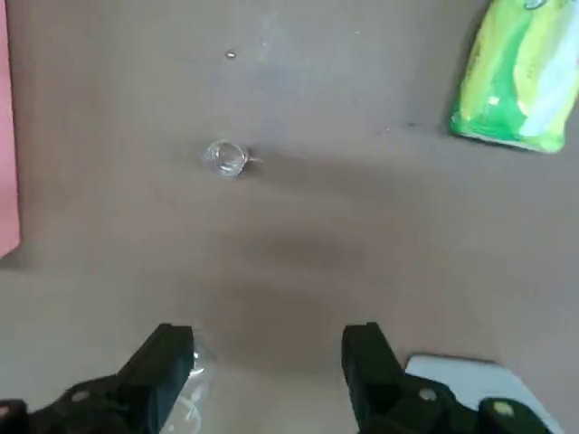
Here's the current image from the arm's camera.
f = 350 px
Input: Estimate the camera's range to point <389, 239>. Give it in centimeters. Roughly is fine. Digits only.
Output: 42
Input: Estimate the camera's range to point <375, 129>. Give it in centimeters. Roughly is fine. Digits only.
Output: 38
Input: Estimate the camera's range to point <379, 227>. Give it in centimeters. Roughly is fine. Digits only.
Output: 41
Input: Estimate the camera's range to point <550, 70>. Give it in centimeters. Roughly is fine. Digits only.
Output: 29
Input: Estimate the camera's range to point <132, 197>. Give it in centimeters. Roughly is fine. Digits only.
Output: 41
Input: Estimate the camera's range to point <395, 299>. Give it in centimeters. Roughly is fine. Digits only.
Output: 44
